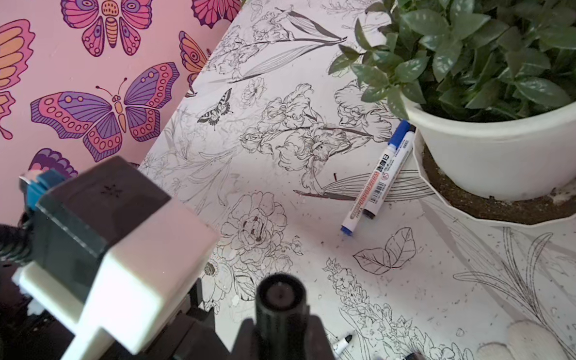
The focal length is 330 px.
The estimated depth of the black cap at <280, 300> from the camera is 83 mm.
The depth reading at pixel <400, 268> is 335 mm.
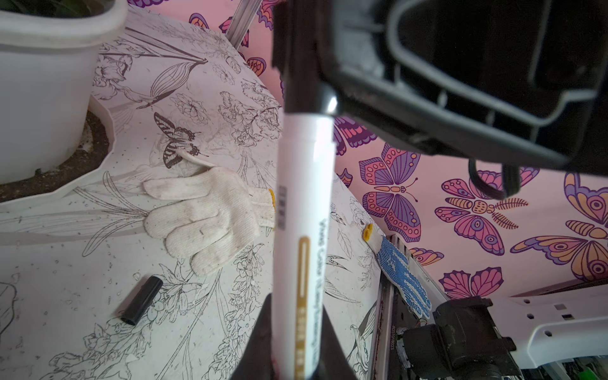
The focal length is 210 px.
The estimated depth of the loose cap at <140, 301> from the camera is 176 mm.
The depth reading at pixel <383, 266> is 474 mm.
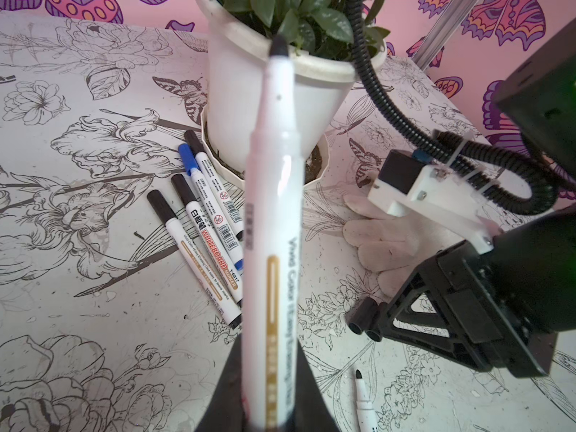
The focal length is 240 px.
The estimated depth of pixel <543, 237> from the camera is 149 mm.
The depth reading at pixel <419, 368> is 241 mm.
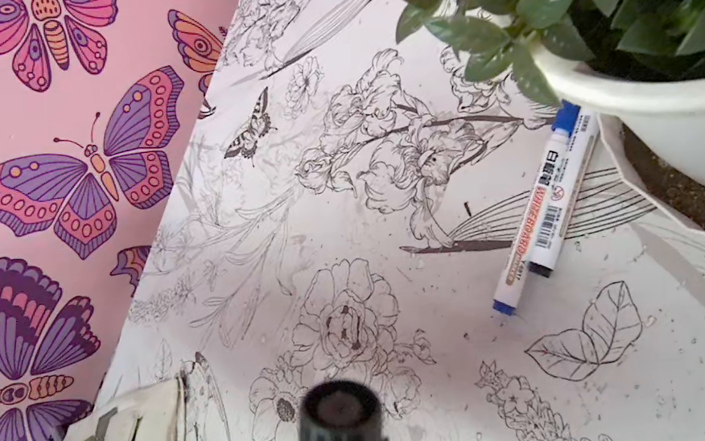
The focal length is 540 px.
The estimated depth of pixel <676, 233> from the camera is 287 mm.
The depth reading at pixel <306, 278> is 470 mm.
